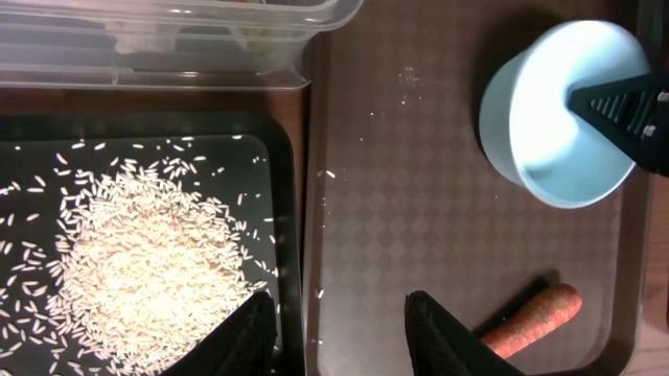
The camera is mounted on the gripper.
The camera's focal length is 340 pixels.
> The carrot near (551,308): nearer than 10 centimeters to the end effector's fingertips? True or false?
false
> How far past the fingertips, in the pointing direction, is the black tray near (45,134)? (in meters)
0.109
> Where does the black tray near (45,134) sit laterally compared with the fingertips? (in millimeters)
left by 161
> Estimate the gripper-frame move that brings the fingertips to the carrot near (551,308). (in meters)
right by 0.164, down by 0.123, forward by 0.120
